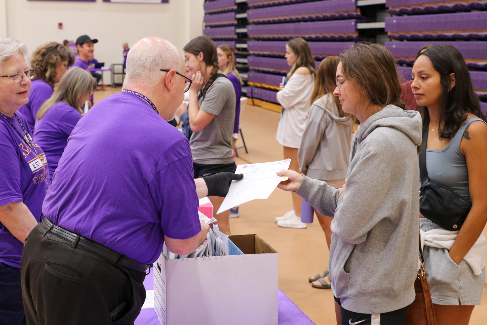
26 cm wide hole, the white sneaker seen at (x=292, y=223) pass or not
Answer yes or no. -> Yes
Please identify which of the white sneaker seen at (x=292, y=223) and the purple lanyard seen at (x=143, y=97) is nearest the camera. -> The purple lanyard is nearer.
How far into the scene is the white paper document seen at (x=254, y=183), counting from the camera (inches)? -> It's 91.4 in away.
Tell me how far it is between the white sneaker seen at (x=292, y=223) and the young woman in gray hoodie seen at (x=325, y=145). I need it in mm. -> Roughly 1286 mm.
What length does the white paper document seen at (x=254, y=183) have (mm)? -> 329 mm, roughly.
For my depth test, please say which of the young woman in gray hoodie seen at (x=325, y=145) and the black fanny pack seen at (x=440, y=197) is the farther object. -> The young woman in gray hoodie is the more distant one.
